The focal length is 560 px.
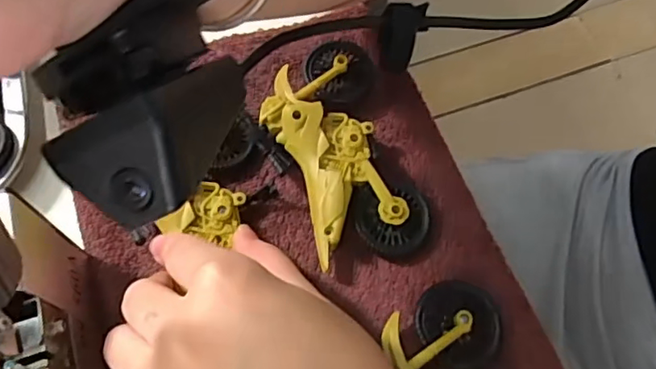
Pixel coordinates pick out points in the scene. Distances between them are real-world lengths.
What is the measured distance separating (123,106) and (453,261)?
185mm

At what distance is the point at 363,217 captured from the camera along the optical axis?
0.275 meters

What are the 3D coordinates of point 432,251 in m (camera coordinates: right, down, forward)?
(0.050, 0.032, 0.270)

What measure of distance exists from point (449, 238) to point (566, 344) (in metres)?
0.179

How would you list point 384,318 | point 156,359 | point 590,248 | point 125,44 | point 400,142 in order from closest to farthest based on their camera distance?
1. point 125,44
2. point 156,359
3. point 384,318
4. point 400,142
5. point 590,248

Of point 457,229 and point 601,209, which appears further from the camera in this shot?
point 601,209

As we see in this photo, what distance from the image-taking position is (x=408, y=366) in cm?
23.0

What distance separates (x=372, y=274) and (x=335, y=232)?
0.093ft

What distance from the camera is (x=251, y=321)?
0.178 metres

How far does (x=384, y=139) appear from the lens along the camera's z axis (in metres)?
0.300

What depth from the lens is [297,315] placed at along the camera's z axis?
0.184 meters

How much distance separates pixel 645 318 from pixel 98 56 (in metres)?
0.353

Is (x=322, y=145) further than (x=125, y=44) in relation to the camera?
Yes

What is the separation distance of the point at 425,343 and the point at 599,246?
20.9 cm

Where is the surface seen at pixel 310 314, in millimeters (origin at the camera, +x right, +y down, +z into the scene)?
(-6, 44, 188)

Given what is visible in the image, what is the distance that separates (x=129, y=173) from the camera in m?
0.136

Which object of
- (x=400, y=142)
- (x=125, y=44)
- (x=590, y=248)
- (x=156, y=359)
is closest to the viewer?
(x=125, y=44)

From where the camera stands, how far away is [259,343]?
17.7 centimetres

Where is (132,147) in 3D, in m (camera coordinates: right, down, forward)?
(-0.046, -0.009, 0.132)

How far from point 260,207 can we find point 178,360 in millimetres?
111

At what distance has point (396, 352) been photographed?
0.774 ft

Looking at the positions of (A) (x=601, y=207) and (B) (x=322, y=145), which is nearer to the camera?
(B) (x=322, y=145)

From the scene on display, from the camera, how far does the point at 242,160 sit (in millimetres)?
287
